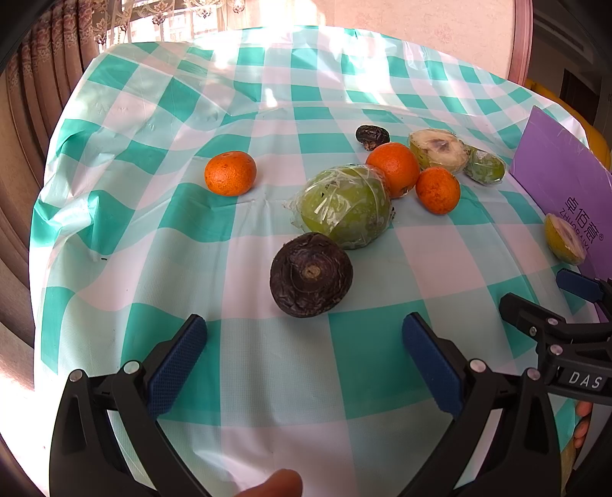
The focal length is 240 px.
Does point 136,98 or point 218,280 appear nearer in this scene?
point 218,280

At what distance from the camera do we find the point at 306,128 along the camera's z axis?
0.274m

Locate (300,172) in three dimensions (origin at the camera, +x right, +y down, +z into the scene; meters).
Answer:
(-0.004, -0.071, 0.204)

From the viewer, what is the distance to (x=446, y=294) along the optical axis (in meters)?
0.124

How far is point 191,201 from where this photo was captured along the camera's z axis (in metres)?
0.163

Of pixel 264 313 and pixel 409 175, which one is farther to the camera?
pixel 409 175

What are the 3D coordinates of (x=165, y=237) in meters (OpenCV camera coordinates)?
(-0.090, -0.009, 0.133)

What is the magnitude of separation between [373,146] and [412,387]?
223 mm

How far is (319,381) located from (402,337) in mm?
47

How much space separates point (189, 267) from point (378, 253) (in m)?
0.119

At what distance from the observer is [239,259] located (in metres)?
0.142

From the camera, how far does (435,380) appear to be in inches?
2.77

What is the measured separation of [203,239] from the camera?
0.151 metres

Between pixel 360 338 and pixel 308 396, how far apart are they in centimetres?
3.8

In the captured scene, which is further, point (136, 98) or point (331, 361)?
point (136, 98)

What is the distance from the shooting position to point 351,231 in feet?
0.445

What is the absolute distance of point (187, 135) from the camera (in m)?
0.268

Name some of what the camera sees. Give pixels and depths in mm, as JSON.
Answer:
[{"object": "dark shrivelled fruit", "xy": [311, 274], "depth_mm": 110}, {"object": "wrapped green fruit", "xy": [344, 207], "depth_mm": 132}]
